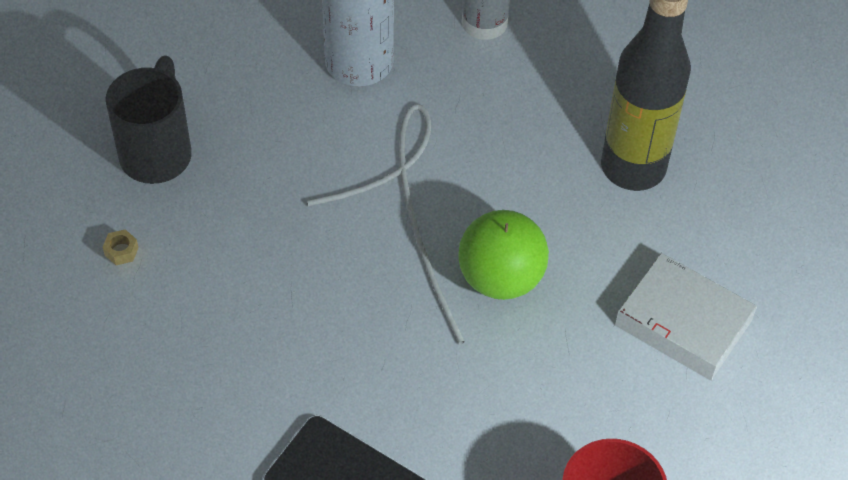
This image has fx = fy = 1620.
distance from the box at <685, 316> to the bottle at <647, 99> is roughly 0.18 m
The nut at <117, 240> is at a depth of 1.40 m.
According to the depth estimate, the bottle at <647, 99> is 1.34 m from the camera.
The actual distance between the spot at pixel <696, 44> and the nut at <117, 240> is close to 0.58 m.
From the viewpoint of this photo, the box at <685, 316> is 1.35 m away.
